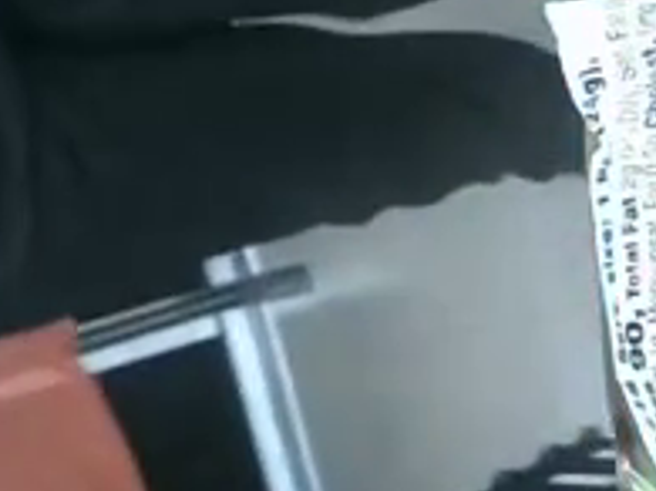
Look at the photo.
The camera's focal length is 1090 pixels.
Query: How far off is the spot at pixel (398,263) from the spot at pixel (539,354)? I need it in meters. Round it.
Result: 0.3 meters.
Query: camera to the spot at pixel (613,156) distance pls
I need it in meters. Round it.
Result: 0.1 meters.
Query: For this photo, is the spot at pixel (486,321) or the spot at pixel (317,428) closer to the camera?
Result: The spot at pixel (486,321).
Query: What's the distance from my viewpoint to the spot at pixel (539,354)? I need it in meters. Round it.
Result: 1.6 meters.
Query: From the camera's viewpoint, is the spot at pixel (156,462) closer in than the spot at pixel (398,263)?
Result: Nope.
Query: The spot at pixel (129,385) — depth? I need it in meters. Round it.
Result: 2.1 meters.
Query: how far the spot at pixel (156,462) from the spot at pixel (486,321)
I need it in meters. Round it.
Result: 0.7 meters.
